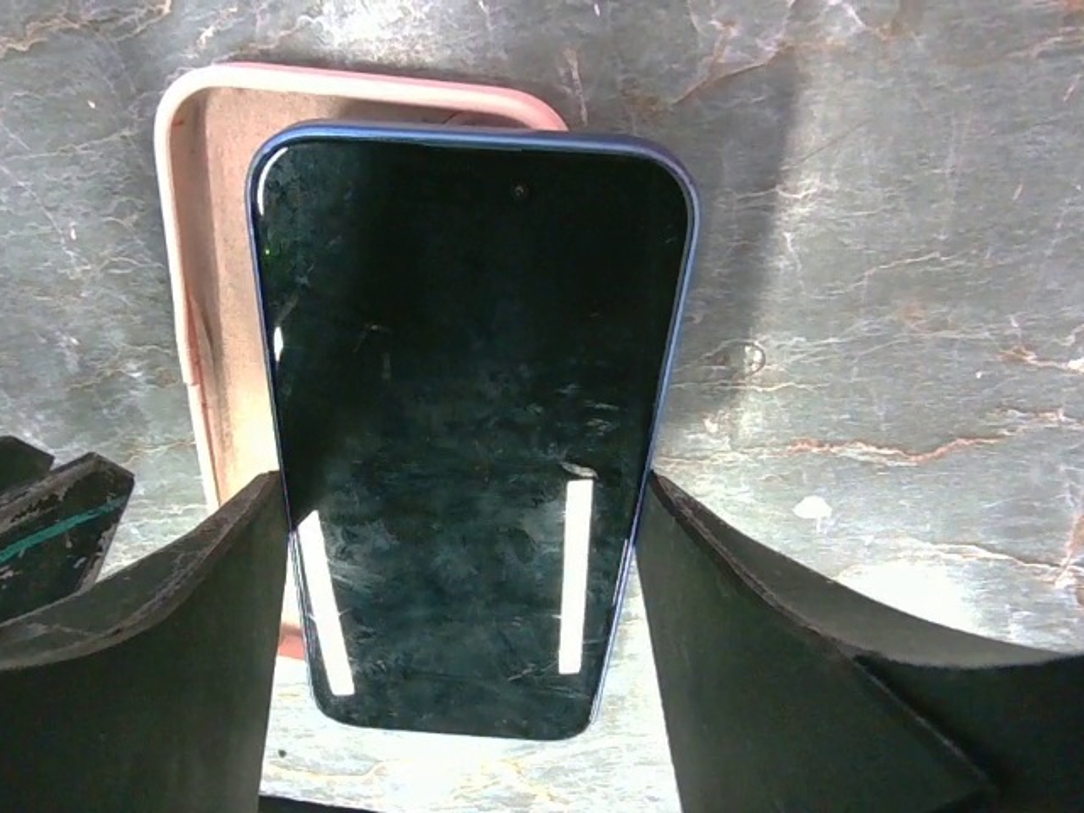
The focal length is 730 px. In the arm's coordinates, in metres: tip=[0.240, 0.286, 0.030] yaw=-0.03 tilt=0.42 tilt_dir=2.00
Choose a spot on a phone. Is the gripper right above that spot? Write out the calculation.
Phone: pixel (473, 254)
Going straight down, the gripper lands at: (467, 494)
Offset right in the image ≈ 0.004 m
Offset up in the image ≈ 0.053 m
Image right, in the arm's axes = (cos(yaw), sin(yaw)) = (cos(-0.03), sin(-0.03)) = (1.000, -0.030)
Image up, in the arm's axes = (-sin(yaw), cos(yaw)) = (0.030, 1.000)
Move = offset right × image right + offset up × image up = 0.004 × (1.000, -0.030) + 0.053 × (0.030, 1.000) = (0.006, 0.053) m
Target = tip + move = (0.240, 0.286) + (0.006, 0.053) = (0.246, 0.339) m
Length of the move = √(0.006² + 0.053²) = 0.053 m
Lined up (within 0.02 m)? 0.053 ≥ 0.02, so no
